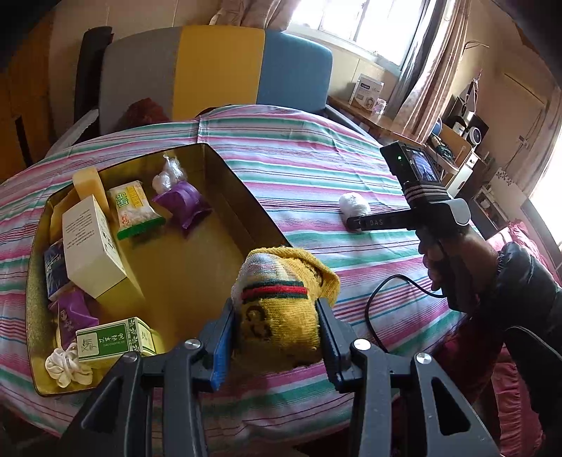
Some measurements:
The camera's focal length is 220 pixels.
- At which pixel can you see the soft yellow sock roll, and how far away, in centimeters?
- column 281, row 299, 9.0 cm
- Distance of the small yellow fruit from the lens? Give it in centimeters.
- no small yellow fruit visible
